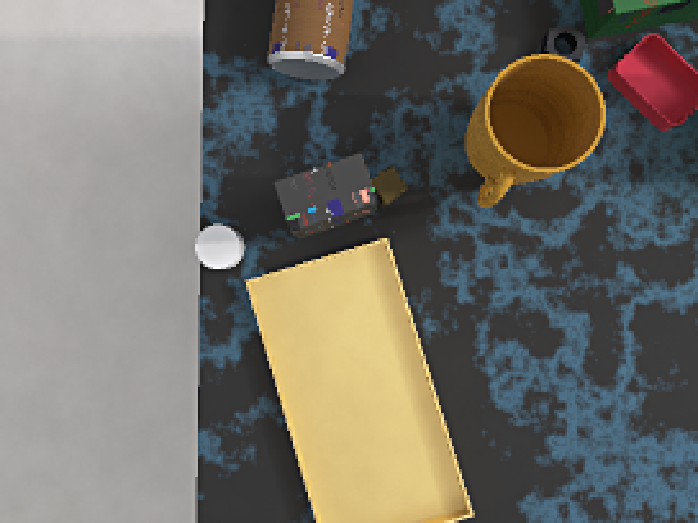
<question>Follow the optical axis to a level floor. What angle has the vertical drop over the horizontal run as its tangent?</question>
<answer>about 89 deg</answer>
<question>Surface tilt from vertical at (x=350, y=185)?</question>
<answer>about 90 deg</answer>
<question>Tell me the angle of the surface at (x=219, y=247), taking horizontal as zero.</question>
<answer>about 1 deg</answer>
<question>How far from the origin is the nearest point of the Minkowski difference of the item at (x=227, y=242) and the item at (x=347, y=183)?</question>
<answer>about 5 centimeters</answer>
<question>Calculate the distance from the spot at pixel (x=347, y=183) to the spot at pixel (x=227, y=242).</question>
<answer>about 13 centimeters</answer>
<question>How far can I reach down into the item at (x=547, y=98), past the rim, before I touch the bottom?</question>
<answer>about 11 centimeters</answer>
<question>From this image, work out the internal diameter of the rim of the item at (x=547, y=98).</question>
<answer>about 8 centimeters</answer>
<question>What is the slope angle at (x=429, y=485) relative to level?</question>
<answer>about 0 deg</answer>
